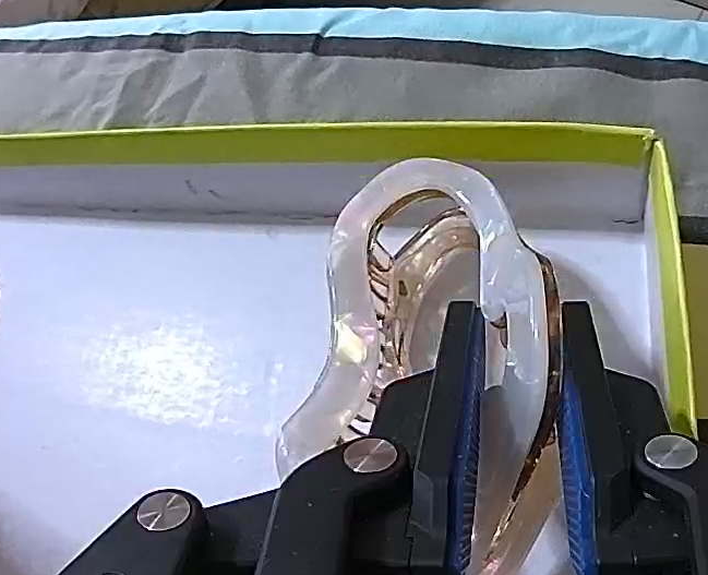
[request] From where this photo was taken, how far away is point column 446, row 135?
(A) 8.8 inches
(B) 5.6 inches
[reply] B
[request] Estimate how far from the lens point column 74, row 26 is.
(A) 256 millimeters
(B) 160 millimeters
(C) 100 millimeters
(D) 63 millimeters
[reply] A
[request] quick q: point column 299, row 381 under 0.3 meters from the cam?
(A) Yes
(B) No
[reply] A
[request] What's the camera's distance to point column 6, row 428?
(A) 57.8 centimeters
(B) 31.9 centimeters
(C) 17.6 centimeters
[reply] C
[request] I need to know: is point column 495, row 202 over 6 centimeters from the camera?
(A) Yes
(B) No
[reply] A
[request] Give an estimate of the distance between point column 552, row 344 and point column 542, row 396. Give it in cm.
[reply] 1.0 centimeters
